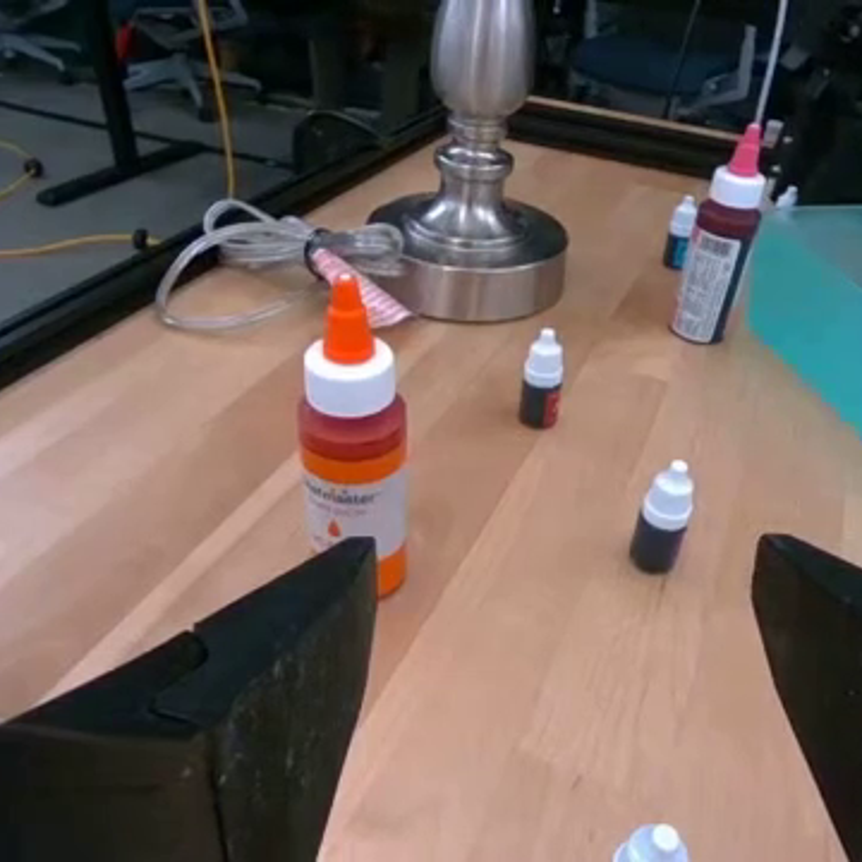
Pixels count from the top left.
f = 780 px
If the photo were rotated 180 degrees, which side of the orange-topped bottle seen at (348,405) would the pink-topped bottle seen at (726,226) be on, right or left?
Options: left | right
left
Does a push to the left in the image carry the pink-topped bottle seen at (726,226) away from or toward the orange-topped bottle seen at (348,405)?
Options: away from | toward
toward
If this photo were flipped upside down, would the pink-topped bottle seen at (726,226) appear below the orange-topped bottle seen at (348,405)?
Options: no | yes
yes
